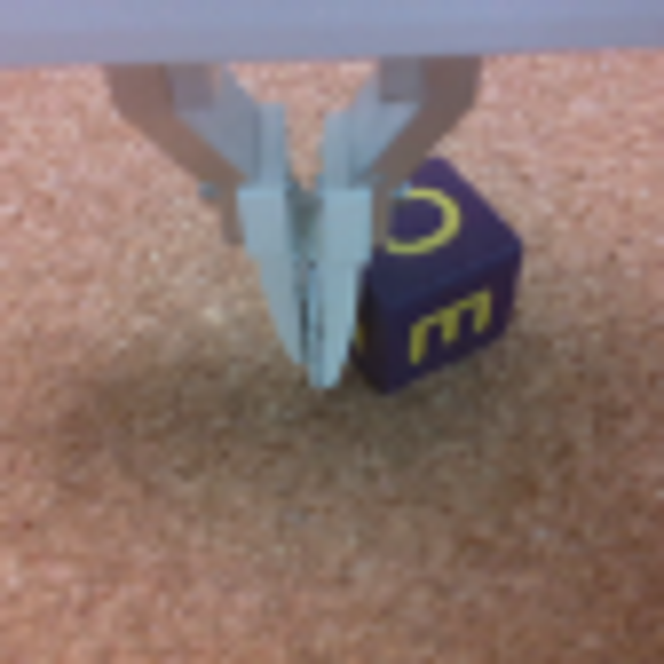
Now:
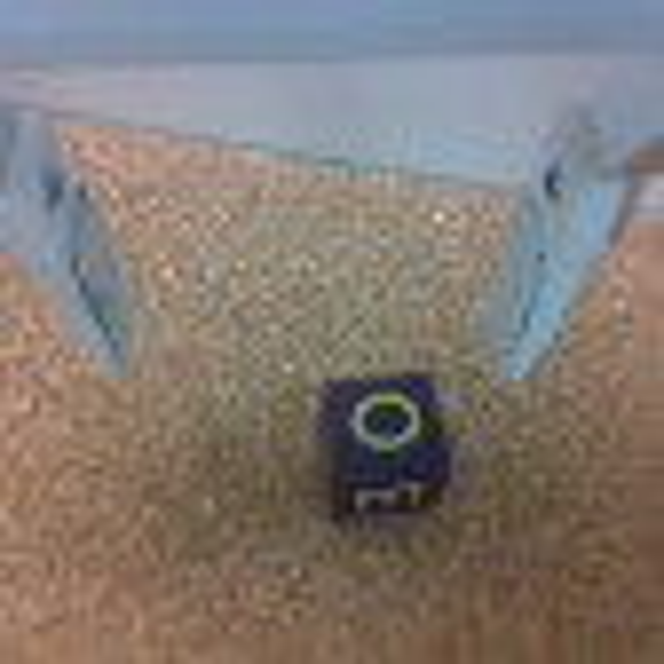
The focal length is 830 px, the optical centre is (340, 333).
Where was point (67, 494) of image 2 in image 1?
[44, 300]
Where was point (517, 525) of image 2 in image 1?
[631, 342]
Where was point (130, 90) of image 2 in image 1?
out of view
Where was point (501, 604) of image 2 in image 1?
[609, 433]
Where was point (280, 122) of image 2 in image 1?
out of view
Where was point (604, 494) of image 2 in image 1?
out of view
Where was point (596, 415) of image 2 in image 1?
out of view
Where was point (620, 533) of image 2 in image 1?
out of view
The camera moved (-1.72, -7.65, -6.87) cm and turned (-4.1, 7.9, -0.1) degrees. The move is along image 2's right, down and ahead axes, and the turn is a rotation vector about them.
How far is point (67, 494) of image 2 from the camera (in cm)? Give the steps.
Same point in image 1: (44, 300)
Lens distortion: small
With the camera's turn undone = (44, 300) rotated by (4.1, -7.9, 0.1) degrees = (-95, 236)
Parallax in y = 236 − 494 = -258 px
Pixels from centre = 236 − 333 = -97 px
Depth = (focal length × move down − pixels from centre × move ahead) ÷ parallax = (830 × (-7.65) − (-97) × (-6.87)) ÷ (-258) = (-6349.5 − 666.39) ÷ (-258) = -7015.89 ÷ (-258) = 27.2 cm
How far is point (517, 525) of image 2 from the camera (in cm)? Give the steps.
Same point in image 1: (631, 342)
Lens distortion: small
With the camera's turn undone = (631, 342) rotated by (4.1, -7.9, 0.1) degrees = (508, 284)
Parallax in y = 284 − 525 = -241 px
Pixels from centre = 284 − 333 = -49 px
Depth = (focal length × move down − pixels from centre × move ahead) ÷ parallax = (830 × (-7.65) − (-49) × (-6.87)) ÷ (-241) = (-6349.5 − 336.63) ÷ (-241) = -6686.13 ÷ (-241) = 27.7 cm
